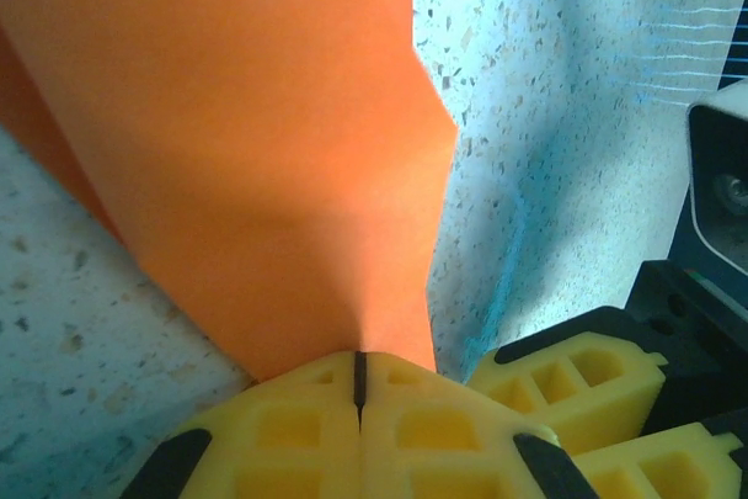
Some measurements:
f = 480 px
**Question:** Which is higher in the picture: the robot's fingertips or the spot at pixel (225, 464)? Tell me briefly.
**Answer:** In the picture, the robot's fingertips appear higher than the spot at pixel (225, 464).

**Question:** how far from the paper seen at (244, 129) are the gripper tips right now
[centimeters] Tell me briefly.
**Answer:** roughly 5.6 cm

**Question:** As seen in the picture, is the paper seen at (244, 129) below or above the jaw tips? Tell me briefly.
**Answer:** The paper seen at (244, 129) appears above the jaw tips in the picture.

